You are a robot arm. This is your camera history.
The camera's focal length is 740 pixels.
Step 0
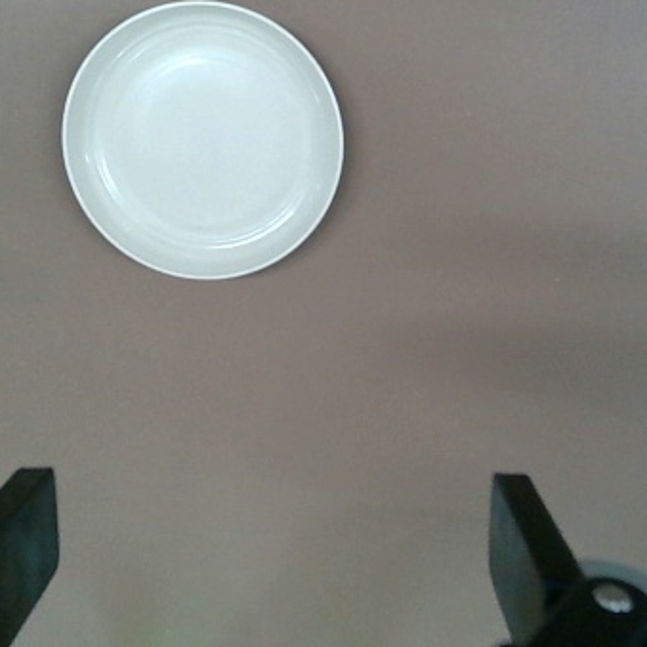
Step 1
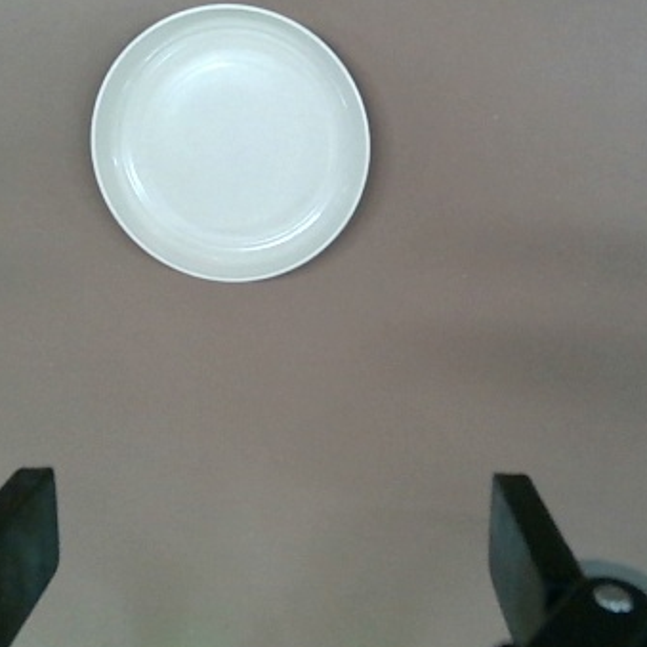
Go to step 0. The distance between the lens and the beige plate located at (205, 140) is 54.4 cm.
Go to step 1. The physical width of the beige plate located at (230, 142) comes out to 20.1 cm.
